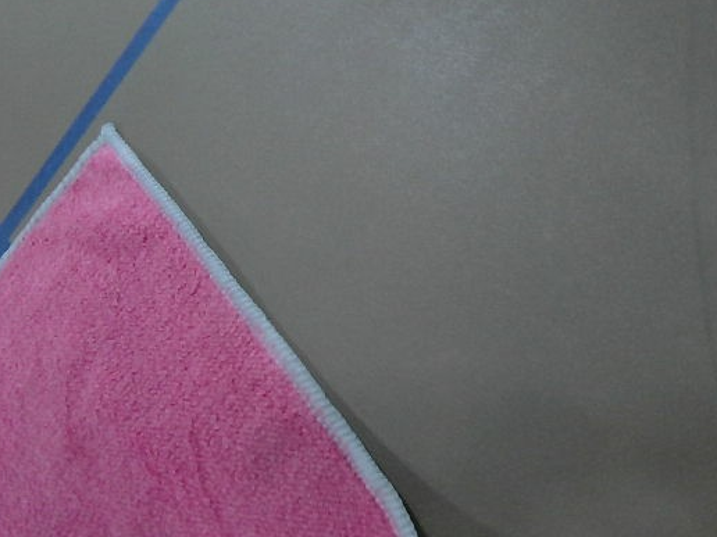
Checking: how far is the spot at pixel (27, 236) from my camera right now? (Unit: centimetres) Just the number.
28.0
What's the camera depth reading for the spot at pixel (138, 332)? (Unit: centimetres) Just the number.
23.5
If you stretched a string from the spot at pixel (171, 490) straight to the spot at pixel (242, 410), how long would it be? (Unit: centimetres) Just the number.
3.7
